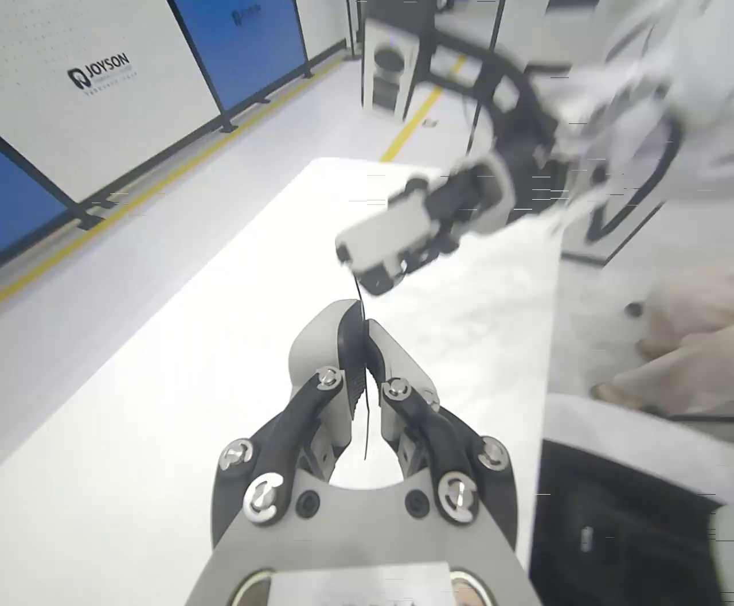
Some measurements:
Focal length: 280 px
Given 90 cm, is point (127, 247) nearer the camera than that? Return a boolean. False
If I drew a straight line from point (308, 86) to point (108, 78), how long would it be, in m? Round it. 1.74 m
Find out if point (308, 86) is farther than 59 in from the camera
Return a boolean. True
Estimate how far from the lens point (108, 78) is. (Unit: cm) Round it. 146 cm
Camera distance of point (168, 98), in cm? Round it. 176 cm
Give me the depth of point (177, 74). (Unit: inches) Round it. 68 in
